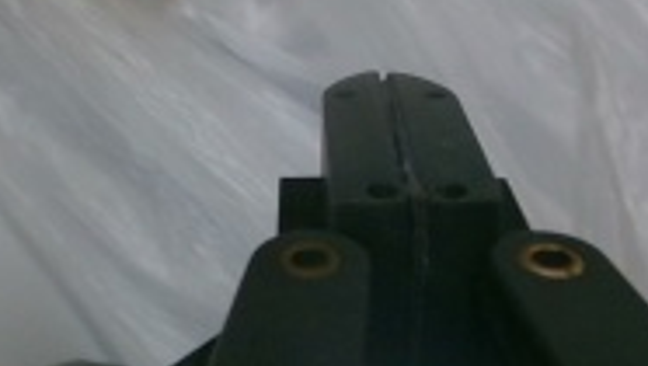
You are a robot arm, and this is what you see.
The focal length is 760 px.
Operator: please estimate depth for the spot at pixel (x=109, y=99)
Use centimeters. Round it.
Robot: 17 cm
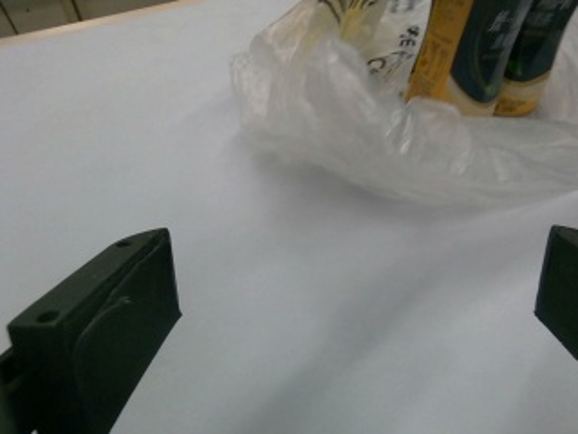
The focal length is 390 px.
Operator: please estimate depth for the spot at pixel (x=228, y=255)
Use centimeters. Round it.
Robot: 20 cm
